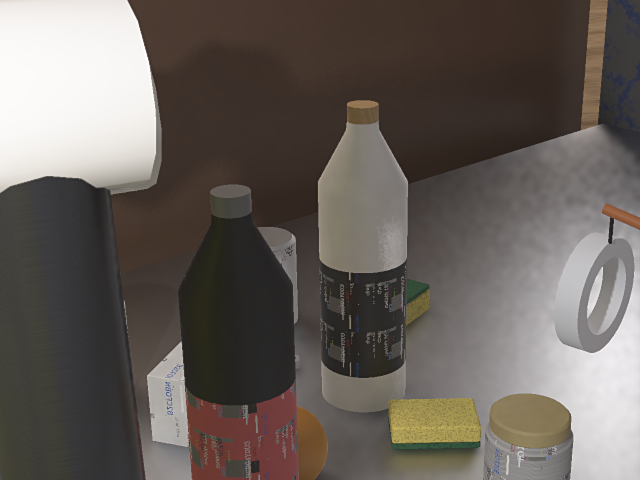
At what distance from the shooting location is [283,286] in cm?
80.2

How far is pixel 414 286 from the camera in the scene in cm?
129.3

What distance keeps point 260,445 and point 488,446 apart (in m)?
0.21

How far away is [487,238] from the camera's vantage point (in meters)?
1.52

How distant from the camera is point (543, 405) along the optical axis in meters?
0.91

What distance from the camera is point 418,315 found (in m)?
1.29

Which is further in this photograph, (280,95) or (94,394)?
(280,95)

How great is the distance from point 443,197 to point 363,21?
0.997ft

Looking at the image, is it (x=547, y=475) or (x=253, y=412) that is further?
(x=547, y=475)

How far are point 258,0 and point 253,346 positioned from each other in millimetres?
857

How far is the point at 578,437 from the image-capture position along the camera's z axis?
1.04 metres

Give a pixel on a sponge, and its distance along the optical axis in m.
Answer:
(434, 423), 1.023 m

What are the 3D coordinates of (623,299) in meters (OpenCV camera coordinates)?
(0.293, 0.057, 1.032)

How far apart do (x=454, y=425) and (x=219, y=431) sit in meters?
0.29

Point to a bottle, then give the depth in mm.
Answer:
(238, 350), 789 mm

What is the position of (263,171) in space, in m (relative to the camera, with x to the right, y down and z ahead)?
(-0.086, -0.104, 1.629)

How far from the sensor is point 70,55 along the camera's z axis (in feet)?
1.63

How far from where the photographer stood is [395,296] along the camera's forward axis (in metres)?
1.05

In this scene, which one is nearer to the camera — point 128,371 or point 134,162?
point 134,162
